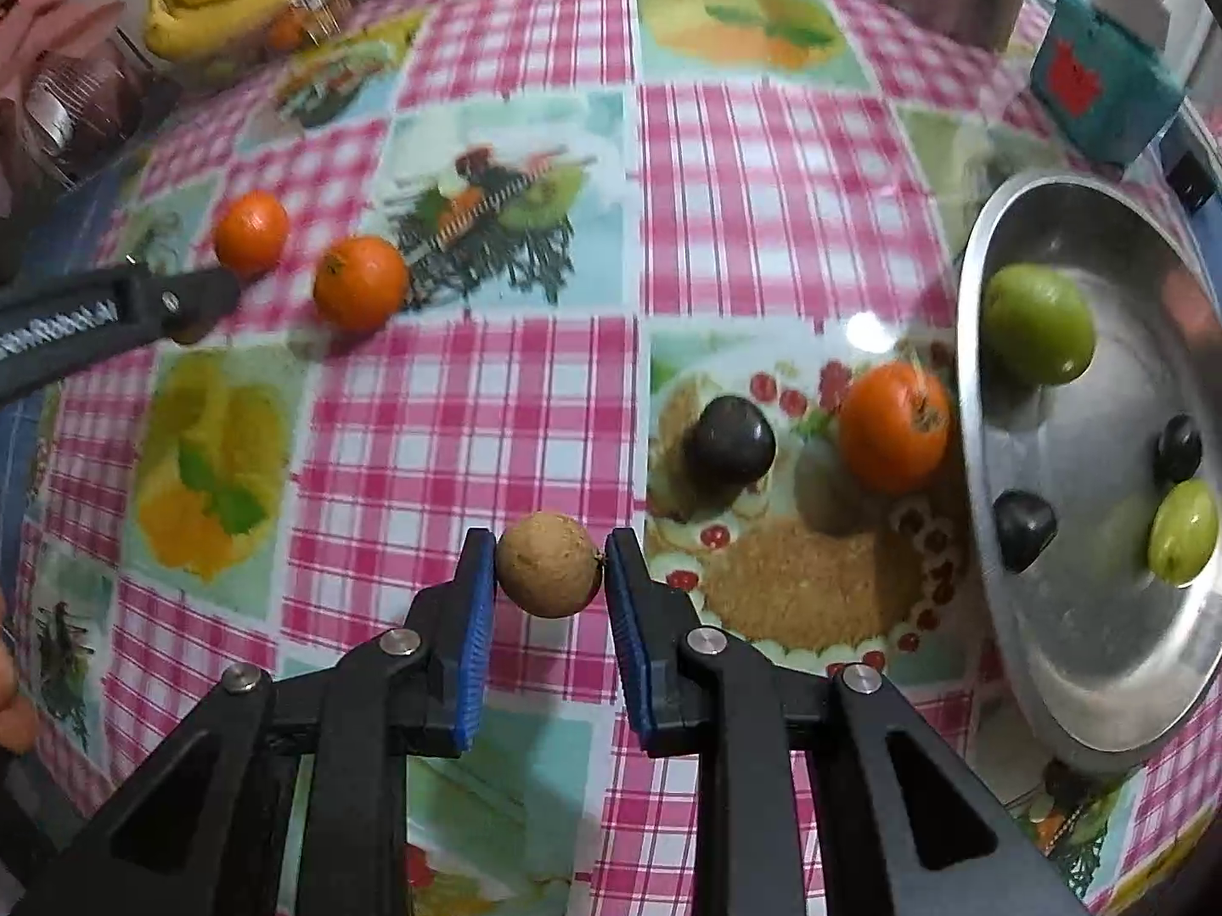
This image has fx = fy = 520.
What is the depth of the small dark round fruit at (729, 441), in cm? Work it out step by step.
Actual size: about 2.6 cm
Endpoints: (729, 395), (729, 487)
Size in pixels = 487 - 395 = 92 px
Depth = focal length * actual size / size in pixels = 520 * 2.6 / 92 = 14.7 cm
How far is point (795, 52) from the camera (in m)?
0.194
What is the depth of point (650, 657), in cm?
7.2
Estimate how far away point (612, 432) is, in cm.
16.3
